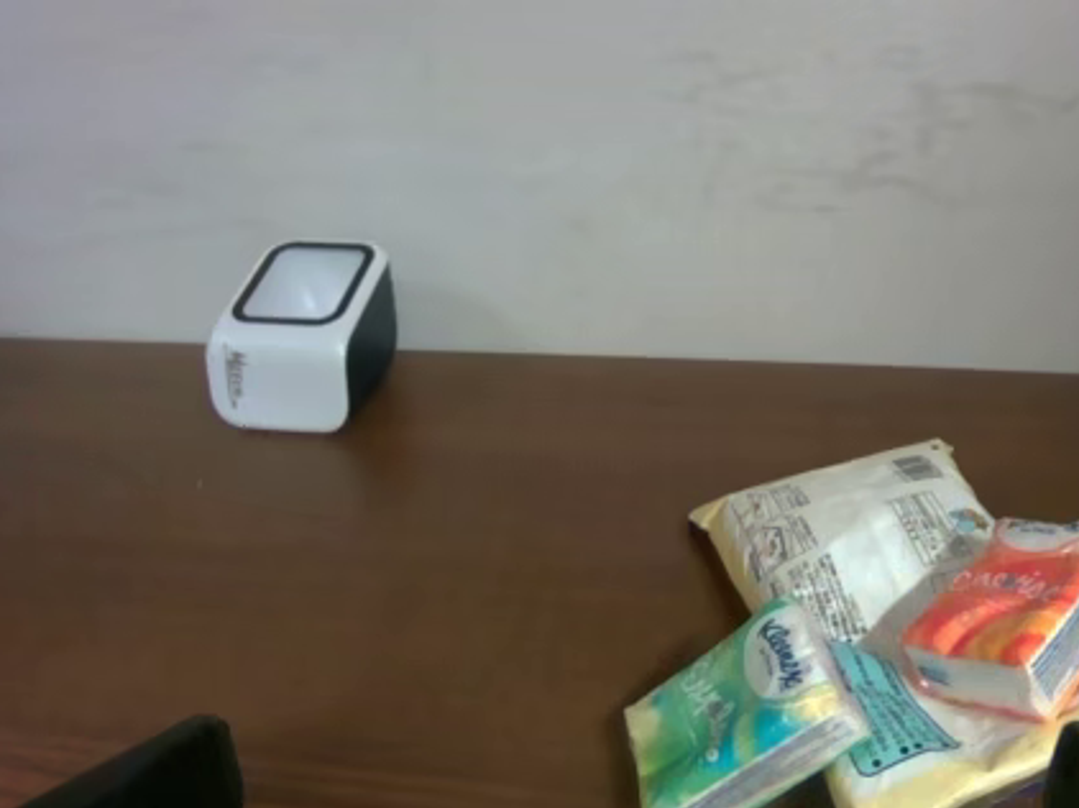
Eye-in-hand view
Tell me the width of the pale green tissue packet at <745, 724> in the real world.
7.2 cm.

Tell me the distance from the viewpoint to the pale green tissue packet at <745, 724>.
24.9 cm.

